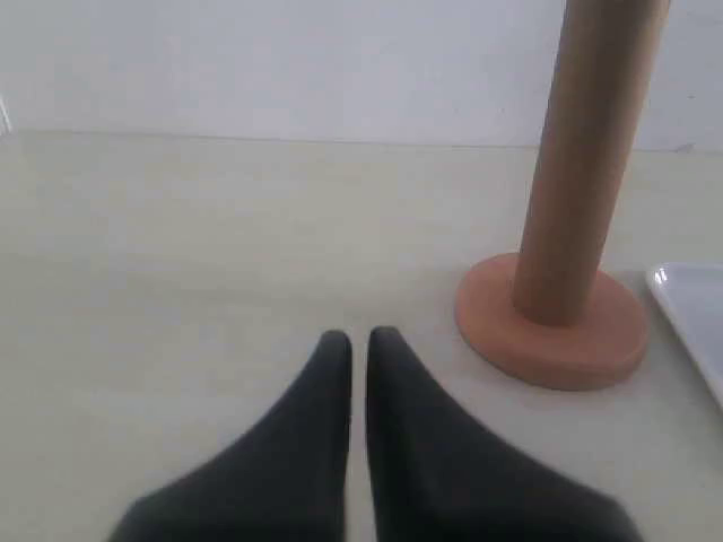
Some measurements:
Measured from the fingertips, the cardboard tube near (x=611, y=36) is 0.244 m away.
